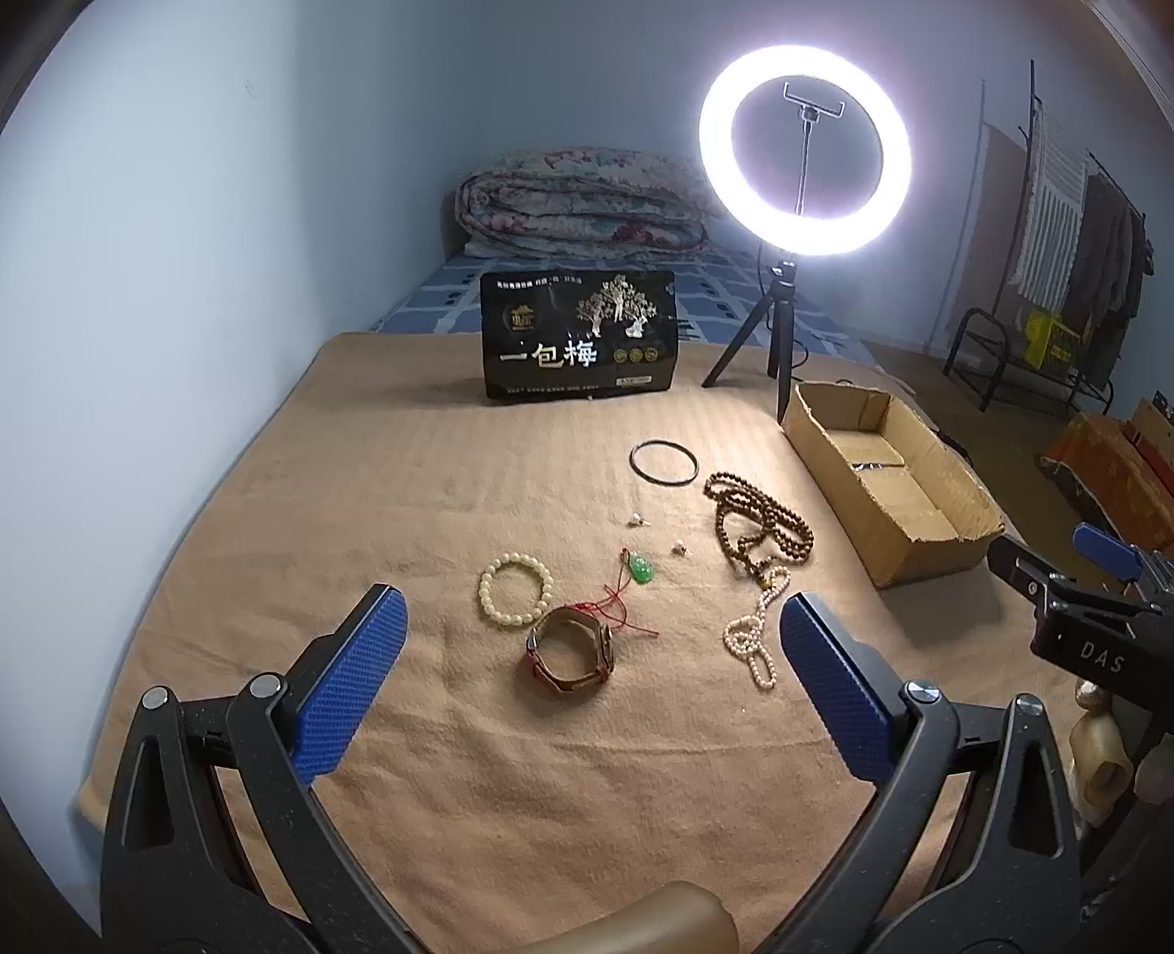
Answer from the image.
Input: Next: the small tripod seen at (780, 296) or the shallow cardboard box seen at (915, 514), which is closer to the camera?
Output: It looks like the shallow cardboard box is nearer.
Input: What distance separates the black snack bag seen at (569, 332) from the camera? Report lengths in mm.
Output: Depth: 511 millimeters.
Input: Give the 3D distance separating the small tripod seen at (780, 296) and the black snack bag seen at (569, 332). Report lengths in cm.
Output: Straight line: 26.9 centimeters.
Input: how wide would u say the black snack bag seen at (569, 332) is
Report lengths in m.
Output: About 0.152 meters, judging by the image.
